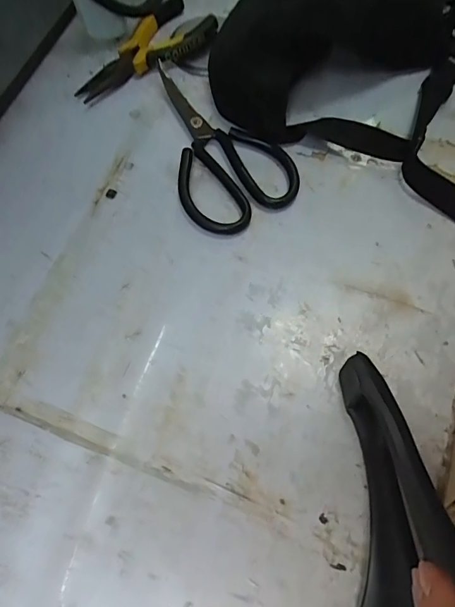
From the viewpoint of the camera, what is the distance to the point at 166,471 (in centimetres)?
29.7

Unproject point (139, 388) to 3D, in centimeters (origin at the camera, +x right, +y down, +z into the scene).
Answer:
(-6.6, 6.4, 31.7)

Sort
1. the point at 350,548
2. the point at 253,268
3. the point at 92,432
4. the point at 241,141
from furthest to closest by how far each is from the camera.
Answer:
the point at 241,141 > the point at 253,268 > the point at 92,432 > the point at 350,548

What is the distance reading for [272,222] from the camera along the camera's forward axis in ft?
1.20

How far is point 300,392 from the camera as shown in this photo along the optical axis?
313 millimetres

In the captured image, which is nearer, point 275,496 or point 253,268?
point 275,496

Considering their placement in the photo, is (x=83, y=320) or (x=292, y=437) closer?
(x=292, y=437)

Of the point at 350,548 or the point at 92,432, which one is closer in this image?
the point at 350,548

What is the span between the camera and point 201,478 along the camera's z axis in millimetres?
295

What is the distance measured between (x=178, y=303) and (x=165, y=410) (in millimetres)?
84

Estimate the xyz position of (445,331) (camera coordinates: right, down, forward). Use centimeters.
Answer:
(16.9, 2.1, 32.5)

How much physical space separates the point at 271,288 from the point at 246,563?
0.650ft

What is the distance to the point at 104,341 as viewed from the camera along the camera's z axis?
0.33 meters

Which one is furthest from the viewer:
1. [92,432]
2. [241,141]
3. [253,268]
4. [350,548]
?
[241,141]

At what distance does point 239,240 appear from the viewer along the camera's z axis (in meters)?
0.36

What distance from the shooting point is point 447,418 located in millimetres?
303

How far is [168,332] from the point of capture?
1.086 ft

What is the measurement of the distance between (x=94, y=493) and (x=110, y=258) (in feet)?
0.60

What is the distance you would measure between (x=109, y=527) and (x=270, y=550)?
109mm

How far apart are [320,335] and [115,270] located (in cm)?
17.8

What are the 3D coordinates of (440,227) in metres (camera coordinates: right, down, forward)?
(0.183, -0.065, 0.360)

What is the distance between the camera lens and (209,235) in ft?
1.18

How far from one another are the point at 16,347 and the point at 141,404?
112mm
